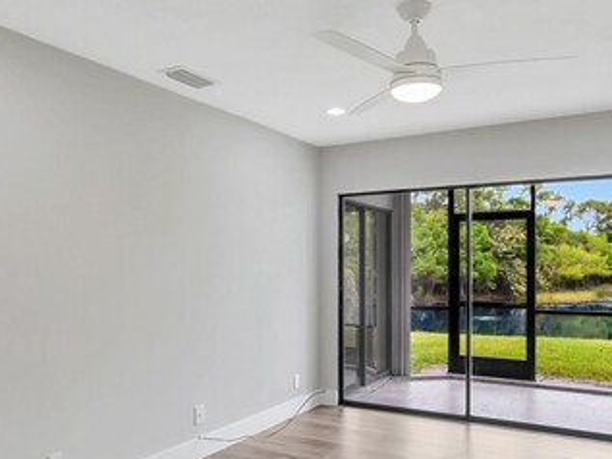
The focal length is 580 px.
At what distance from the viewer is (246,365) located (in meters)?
4.79

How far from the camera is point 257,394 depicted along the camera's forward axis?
4920 millimetres

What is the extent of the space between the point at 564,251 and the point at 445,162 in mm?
1410

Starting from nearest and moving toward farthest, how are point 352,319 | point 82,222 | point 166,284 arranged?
point 82,222 → point 166,284 → point 352,319

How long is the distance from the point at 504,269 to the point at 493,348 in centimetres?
85

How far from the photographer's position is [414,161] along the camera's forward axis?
5375 millimetres

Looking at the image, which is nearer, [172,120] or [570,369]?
[172,120]

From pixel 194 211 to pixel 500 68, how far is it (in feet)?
7.53

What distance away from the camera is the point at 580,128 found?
15.2 feet

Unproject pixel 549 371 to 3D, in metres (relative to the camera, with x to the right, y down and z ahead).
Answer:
(2.40, 1.39, 5.73)

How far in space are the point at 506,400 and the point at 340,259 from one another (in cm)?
207

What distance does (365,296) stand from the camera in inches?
240

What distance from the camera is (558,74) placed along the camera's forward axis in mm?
3552

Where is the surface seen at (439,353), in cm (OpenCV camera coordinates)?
(139, 129, 607)

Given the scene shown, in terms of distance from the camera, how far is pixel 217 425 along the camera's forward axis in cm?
443

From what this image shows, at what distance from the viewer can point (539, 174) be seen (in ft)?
15.6

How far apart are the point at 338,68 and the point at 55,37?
5.16ft

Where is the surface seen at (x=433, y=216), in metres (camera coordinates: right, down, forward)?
(1.27, -0.13, 5.74)

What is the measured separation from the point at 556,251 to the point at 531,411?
1483 millimetres

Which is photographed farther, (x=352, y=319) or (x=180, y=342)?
(x=352, y=319)

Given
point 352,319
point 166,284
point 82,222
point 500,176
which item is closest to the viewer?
point 82,222

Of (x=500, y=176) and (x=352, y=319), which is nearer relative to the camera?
(x=500, y=176)

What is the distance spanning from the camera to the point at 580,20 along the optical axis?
9.01ft
